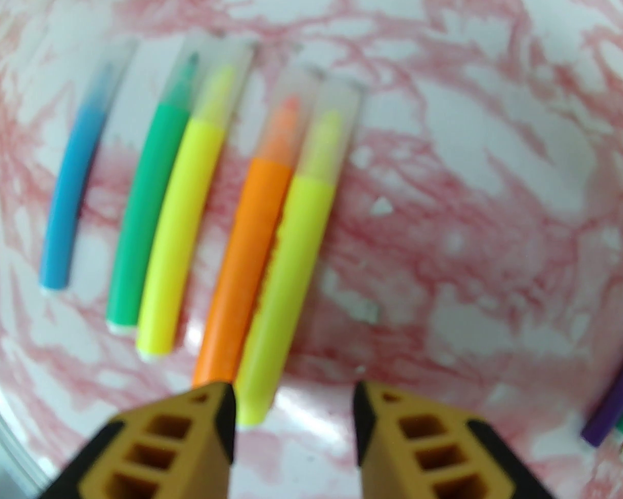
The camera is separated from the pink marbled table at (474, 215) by 11.4 cm.
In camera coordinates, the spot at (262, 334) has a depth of 11.3 cm.
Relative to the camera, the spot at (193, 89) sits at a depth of 12.1 cm.
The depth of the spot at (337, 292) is 12.2 cm.
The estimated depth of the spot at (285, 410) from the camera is 12.6 cm.
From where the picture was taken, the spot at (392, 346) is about 12.0 cm away.
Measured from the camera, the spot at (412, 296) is 11.8 cm away.
